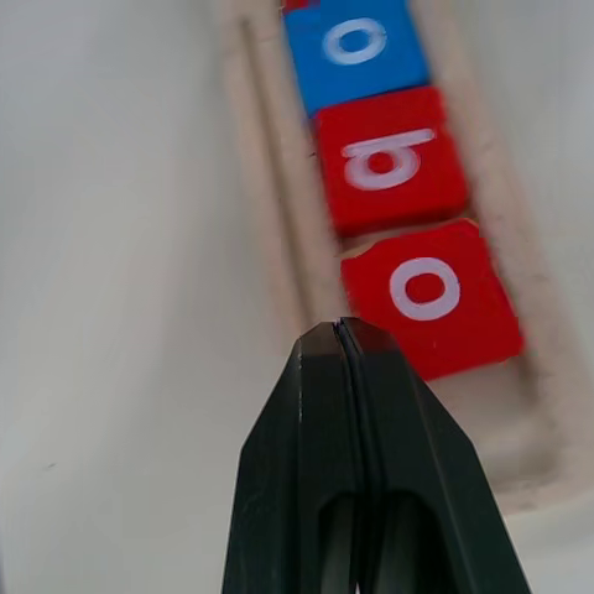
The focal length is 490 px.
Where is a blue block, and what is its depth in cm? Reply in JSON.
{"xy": [358, 50], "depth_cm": 12.1}
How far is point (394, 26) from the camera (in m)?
0.12
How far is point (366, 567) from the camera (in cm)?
6.2
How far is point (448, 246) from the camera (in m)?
0.11
